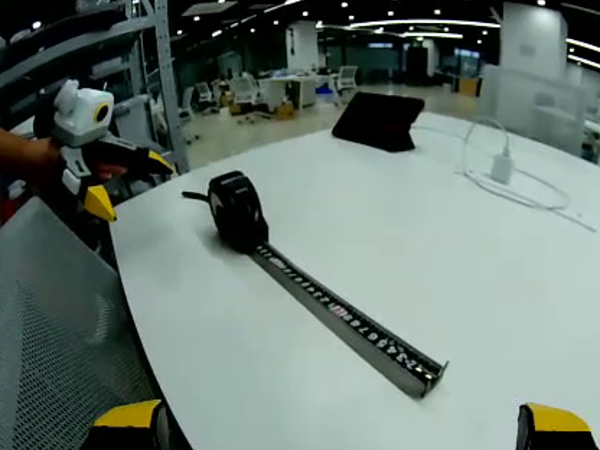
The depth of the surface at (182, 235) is 40.7 cm.
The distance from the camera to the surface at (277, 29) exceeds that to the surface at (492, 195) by 478.8 cm.
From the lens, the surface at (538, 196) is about 41.3 cm away.
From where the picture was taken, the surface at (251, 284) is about 30.2 cm away.
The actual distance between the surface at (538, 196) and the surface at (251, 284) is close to 48.8 cm.
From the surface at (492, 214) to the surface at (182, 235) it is 44.0 cm.
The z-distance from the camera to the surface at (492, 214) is 37.3 cm.
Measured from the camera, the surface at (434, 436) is 14.6 cm away.
